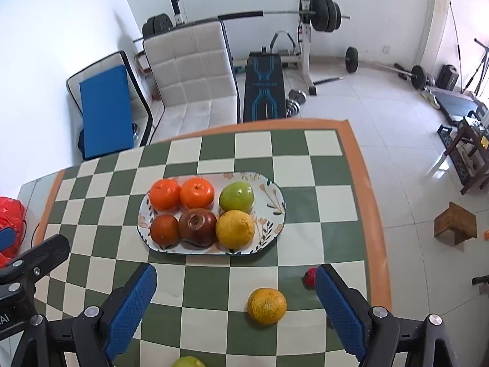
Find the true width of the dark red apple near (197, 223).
I'd put it at 6.0 centimetres.
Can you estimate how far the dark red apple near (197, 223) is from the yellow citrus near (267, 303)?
Roughly 16.1 centimetres.
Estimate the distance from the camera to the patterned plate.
It's 39.0 centimetres away.
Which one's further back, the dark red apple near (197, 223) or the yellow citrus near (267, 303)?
That's the dark red apple.
